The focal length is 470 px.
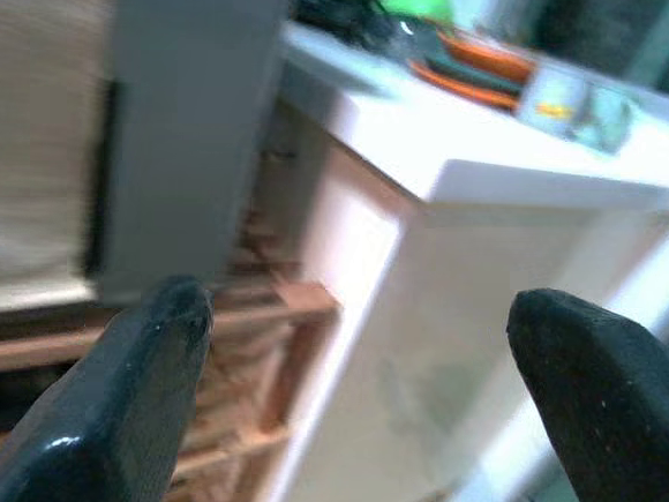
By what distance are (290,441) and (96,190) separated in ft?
1.25

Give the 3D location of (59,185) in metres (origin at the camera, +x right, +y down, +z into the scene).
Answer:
(-0.148, -0.035, 0.253)

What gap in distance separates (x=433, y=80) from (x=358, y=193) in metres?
0.48

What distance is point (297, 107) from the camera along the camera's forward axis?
1.549ft

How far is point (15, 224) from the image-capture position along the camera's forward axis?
253 mm

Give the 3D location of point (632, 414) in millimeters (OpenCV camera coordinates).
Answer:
(41, 22, 65)

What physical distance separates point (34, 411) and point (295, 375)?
0.46 meters

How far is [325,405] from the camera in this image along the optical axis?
497 millimetres

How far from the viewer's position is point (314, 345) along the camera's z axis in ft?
1.57

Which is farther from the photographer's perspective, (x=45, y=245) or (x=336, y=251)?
(x=336, y=251)

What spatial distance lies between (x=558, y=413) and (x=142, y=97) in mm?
254

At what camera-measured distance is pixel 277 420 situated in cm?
53.3

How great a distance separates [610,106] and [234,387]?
0.68 m

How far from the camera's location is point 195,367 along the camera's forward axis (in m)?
0.09

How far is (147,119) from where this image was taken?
26.8 cm

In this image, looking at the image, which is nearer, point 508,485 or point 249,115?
point 249,115

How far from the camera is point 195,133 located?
0.29m

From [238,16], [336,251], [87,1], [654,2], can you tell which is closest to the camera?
[87,1]

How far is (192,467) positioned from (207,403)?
0.07 meters

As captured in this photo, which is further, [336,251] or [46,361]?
[336,251]

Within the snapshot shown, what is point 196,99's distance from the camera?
278mm

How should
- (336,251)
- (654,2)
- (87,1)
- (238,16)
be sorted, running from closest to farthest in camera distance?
(87,1) → (238,16) → (336,251) → (654,2)

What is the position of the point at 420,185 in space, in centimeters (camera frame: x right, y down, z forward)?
(6.4, -4.9, 35.8)
